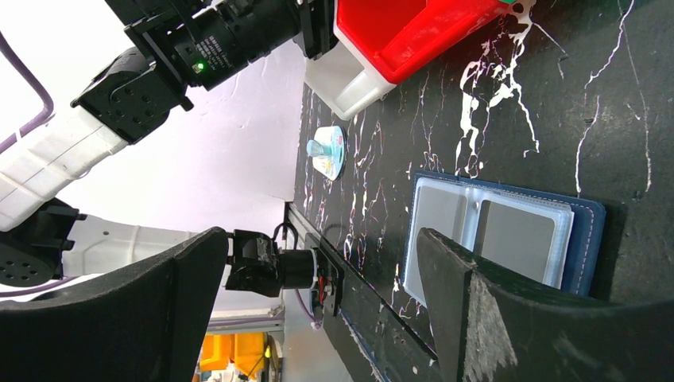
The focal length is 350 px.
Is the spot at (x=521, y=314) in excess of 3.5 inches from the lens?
no
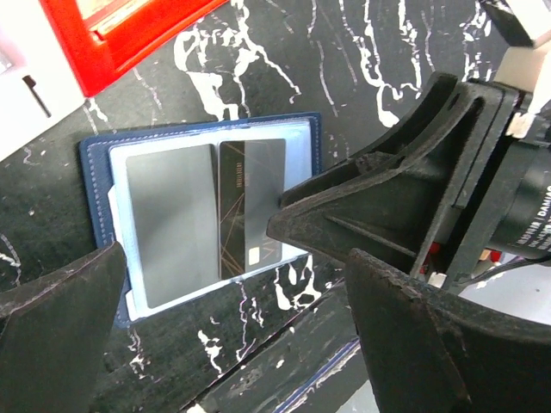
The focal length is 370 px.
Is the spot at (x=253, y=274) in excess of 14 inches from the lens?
no
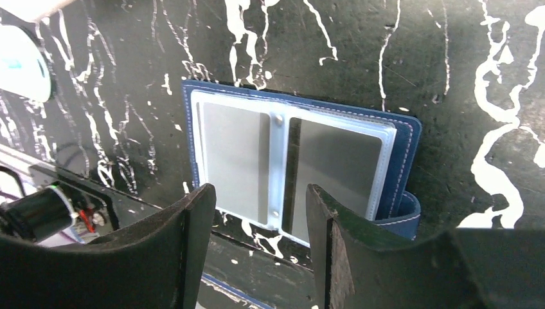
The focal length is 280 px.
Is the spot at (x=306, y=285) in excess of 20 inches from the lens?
no
